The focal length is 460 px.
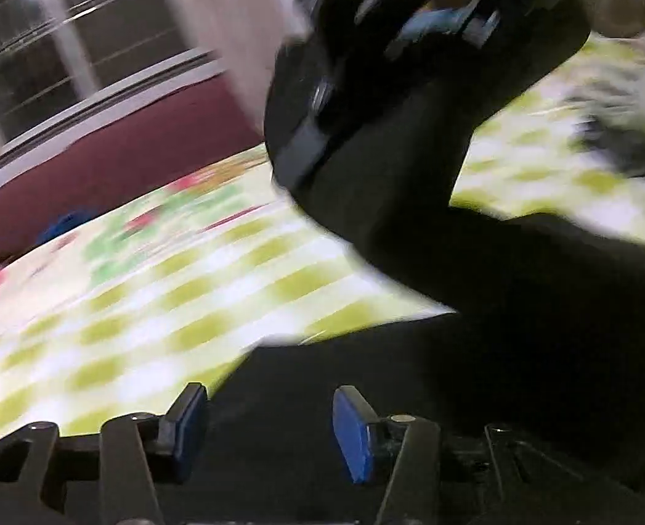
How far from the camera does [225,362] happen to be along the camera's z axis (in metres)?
0.360

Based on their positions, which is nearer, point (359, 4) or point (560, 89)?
point (359, 4)

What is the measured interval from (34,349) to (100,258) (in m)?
0.340

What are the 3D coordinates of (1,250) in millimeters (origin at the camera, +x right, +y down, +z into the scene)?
(-1619, -86, 1942)

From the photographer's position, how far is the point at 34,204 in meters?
1.981

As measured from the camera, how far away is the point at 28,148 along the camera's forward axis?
80.60 inches

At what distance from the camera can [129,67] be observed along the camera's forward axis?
224.2cm

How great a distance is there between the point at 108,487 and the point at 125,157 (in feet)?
7.507

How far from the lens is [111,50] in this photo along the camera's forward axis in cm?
218.4

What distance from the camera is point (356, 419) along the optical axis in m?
0.109

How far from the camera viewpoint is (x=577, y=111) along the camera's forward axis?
1.733 feet

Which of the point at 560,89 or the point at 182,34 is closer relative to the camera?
the point at 560,89

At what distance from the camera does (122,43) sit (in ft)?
7.180

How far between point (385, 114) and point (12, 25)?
9.219 feet

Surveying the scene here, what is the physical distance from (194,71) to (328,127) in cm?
227.7

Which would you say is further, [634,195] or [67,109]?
[67,109]

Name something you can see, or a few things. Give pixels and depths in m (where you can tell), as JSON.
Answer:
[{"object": "black pants", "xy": [541, 304]}, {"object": "green-checked bedspread", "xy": [141, 304], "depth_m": 0.533}]

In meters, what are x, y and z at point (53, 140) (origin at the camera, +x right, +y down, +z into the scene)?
(-1.374, -0.658, 2.056)
